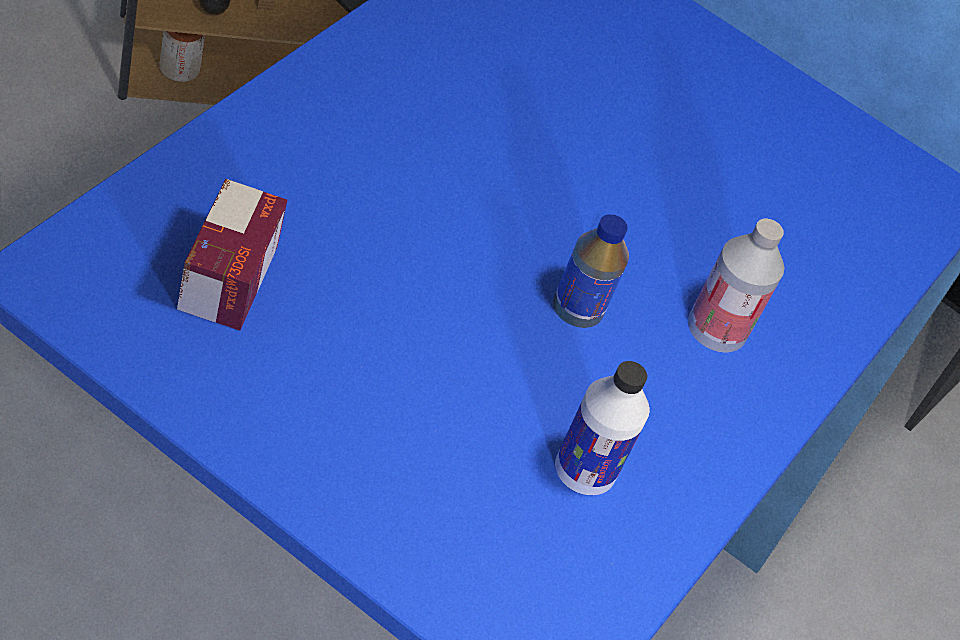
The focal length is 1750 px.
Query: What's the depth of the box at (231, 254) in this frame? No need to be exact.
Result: 1.8 m.
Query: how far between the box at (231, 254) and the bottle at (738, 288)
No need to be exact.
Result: 0.5 m.
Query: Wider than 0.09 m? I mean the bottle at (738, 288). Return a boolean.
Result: False
